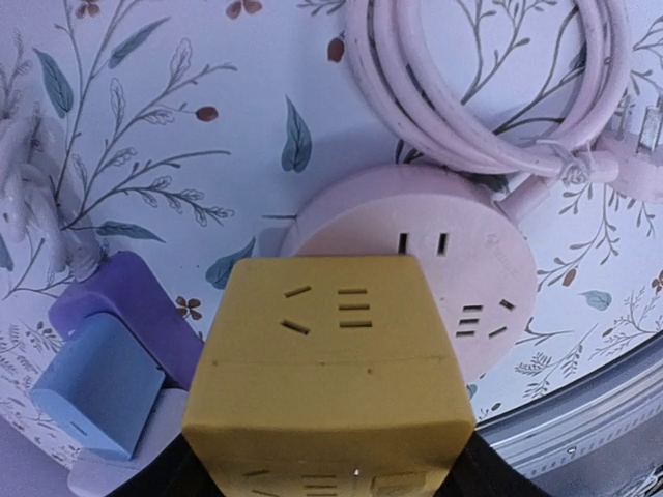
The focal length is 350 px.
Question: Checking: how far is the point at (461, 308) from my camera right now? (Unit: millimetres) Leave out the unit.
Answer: 119

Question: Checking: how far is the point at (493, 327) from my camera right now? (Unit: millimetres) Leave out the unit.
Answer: 124

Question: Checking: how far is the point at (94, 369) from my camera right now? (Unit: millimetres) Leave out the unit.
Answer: 101

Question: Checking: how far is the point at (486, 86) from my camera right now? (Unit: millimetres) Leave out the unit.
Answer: 108

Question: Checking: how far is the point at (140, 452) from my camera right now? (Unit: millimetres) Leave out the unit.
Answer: 104

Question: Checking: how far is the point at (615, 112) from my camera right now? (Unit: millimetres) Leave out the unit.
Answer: 107

